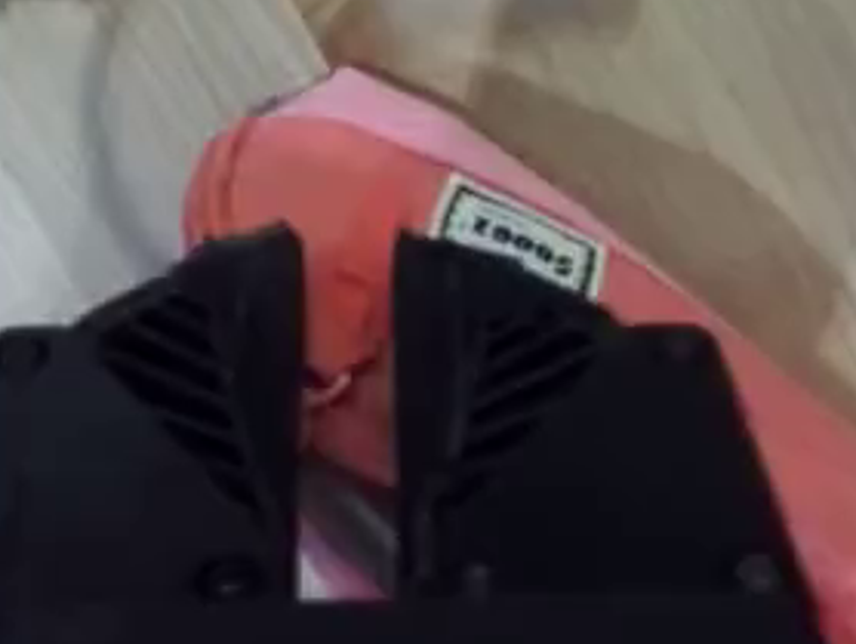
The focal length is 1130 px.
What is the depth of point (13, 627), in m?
0.122
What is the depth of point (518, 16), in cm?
26.1
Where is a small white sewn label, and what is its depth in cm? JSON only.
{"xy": [488, 220], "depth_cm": 23.6}
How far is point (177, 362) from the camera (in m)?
0.167
